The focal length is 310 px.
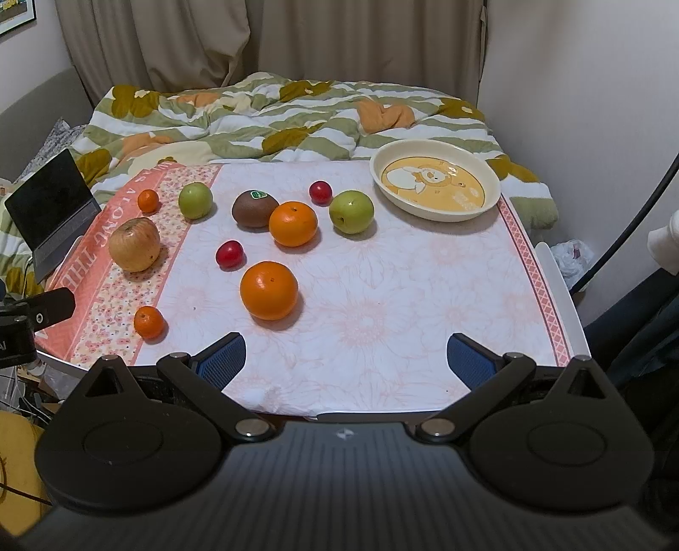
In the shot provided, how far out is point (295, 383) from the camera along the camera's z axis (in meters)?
0.270

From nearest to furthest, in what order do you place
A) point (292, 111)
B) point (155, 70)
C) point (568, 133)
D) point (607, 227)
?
point (607, 227), point (568, 133), point (292, 111), point (155, 70)

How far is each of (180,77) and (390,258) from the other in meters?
1.480

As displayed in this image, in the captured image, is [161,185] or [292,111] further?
[292,111]

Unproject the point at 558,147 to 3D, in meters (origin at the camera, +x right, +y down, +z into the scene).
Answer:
(0.677, -0.360, 0.792)

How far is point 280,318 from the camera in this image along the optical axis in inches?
12.42

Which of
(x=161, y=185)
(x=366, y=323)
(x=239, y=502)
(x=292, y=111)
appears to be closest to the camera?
(x=239, y=502)

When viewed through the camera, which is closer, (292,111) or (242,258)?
(242,258)

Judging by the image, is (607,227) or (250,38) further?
(250,38)

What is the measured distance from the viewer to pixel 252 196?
38.3cm

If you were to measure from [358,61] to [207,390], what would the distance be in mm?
1601

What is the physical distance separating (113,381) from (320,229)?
342mm

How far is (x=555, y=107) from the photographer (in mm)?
758

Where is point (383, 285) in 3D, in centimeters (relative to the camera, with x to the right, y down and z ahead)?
(4.3, 2.6, 34.6)

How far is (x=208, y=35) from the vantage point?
105.4 centimetres

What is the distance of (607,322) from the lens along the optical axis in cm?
35.5

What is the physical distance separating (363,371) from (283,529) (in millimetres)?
256

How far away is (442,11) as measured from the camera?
108.8 centimetres

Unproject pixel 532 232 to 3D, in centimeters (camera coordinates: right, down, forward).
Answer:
(43.2, -6.7, 63.8)

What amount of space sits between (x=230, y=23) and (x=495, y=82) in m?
1.184

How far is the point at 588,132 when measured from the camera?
63.6 centimetres

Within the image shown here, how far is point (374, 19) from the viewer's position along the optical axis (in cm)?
113.9

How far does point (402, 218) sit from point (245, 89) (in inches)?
44.71
